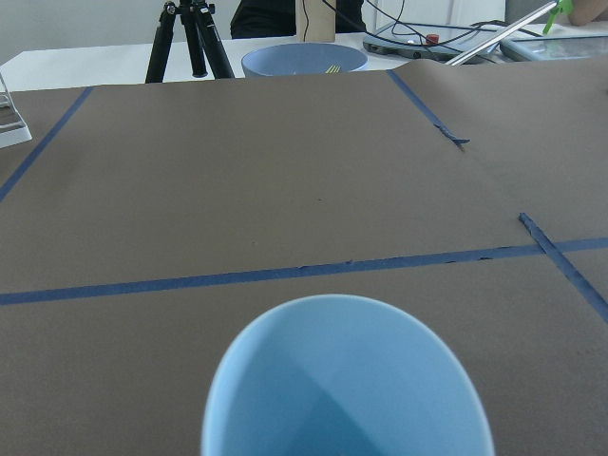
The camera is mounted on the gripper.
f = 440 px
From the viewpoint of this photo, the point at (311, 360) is 0.16 metres away.
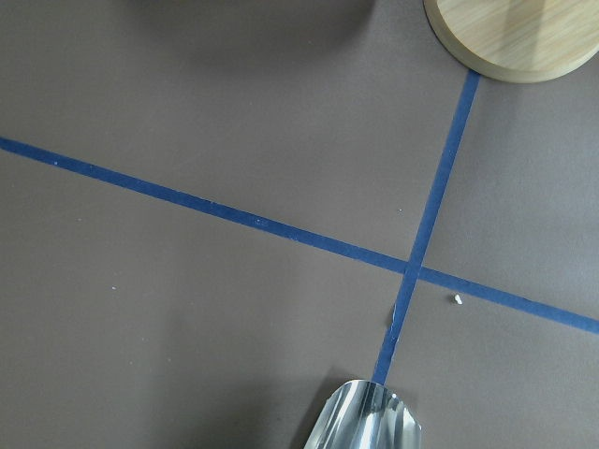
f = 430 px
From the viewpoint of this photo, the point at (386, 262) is 0.33 metres away.
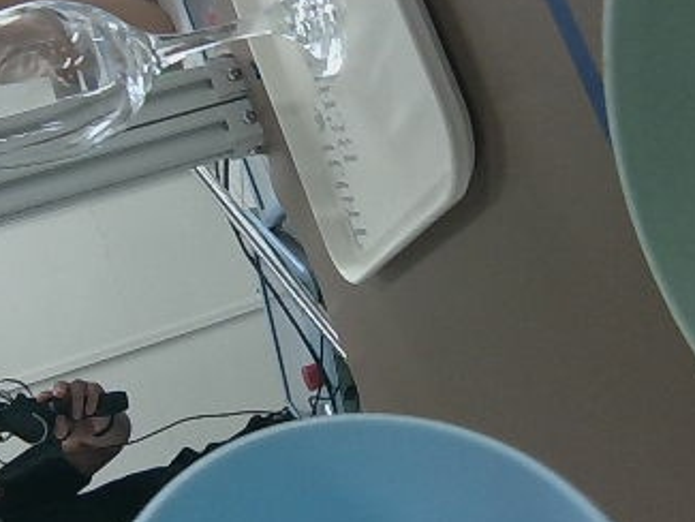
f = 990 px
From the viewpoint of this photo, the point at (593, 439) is 0.41 metres away.
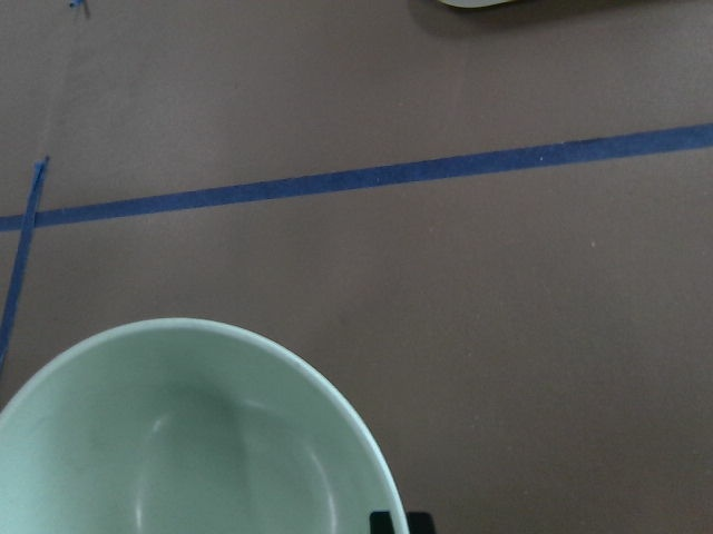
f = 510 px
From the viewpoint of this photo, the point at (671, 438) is 0.18 metres away.
